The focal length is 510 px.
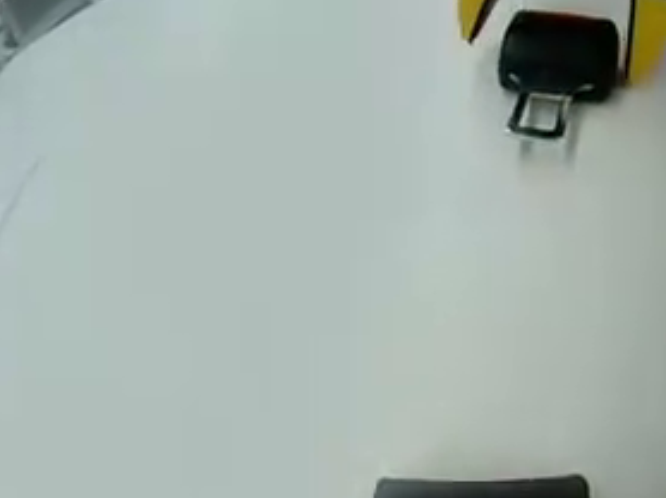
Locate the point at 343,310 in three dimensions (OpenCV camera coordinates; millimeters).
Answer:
(4, 20, 168)

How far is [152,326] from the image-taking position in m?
0.196

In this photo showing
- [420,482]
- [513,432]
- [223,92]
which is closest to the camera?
[420,482]

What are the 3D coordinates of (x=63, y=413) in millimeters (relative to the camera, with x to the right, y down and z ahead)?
(-120, 59, 191)

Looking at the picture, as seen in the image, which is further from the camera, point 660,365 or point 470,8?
point 470,8

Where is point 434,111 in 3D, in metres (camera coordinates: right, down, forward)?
(0.041, -0.061, 0.215)

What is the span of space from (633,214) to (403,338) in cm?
9.1

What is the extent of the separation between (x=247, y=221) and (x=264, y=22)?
0.191 metres

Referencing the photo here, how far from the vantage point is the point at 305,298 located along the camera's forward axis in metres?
0.176

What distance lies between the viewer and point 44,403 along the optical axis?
199 mm

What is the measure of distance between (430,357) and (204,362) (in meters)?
0.081

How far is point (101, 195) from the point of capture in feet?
0.889

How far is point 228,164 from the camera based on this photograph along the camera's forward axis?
23.8 cm

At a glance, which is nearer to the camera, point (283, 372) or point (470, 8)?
point (283, 372)

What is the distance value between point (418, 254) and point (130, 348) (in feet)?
0.390

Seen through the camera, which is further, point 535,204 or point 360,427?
point 535,204

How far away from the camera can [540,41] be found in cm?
19.0

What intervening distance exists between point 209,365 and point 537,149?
145 mm

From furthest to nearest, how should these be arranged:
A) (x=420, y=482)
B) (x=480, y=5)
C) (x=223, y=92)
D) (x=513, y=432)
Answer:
(x=223, y=92) > (x=480, y=5) > (x=513, y=432) > (x=420, y=482)

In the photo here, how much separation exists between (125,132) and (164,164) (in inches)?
2.68

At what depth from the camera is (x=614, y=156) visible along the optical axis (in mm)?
173

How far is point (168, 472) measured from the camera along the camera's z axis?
6.15 inches

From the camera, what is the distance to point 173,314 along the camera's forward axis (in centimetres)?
19.5
